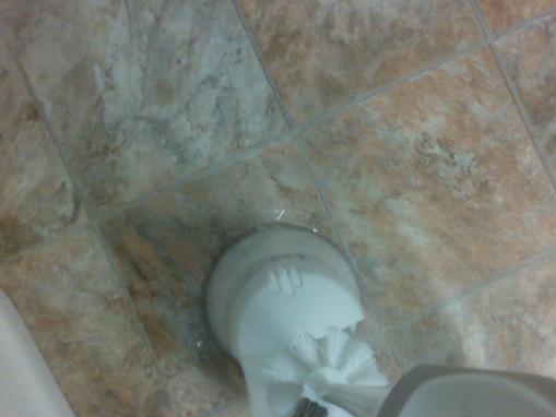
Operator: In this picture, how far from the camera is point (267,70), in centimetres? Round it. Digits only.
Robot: 59
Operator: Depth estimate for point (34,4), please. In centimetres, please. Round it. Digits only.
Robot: 57
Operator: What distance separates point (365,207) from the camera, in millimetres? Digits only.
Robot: 593
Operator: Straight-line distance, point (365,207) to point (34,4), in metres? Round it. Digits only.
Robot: 0.34
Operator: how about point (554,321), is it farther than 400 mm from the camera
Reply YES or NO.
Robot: YES.
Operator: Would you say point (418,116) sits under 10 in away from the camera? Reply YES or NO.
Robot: NO.
